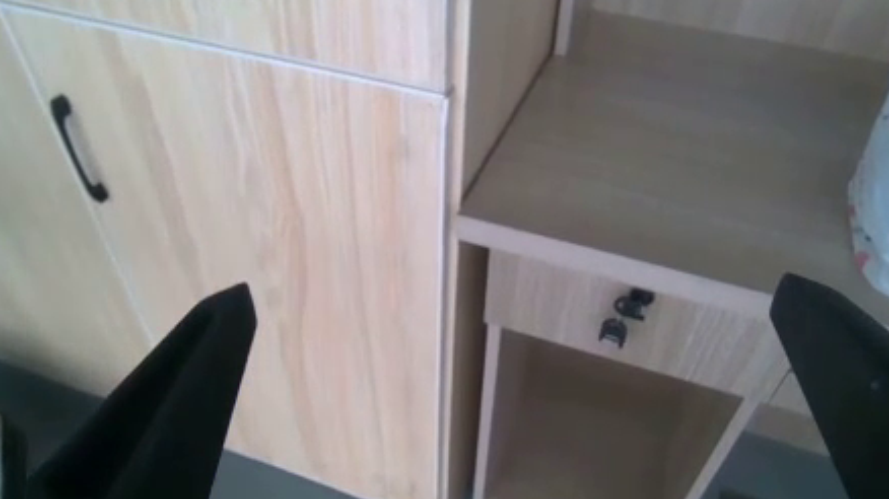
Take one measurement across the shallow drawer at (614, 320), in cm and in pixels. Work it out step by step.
Actual size ~ 26.3 cm
Edge pixels: (490, 288), (765, 361)
Size in the image = sqrt((765 - 490)**2 + (361 - 288)**2) = 285 px
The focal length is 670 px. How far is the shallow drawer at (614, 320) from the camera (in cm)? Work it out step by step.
Distance from the camera = focal length * actual size / size in the image = 670 * 26.3 / 285 = 61.8 cm
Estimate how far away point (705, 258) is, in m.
0.57
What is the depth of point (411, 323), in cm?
71.8
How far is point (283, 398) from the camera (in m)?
0.92
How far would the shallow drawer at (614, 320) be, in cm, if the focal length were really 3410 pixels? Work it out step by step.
Distance from the camera = focal length * actual size / size in the image = 3410 * 26.3 / 285 = 314.7 cm
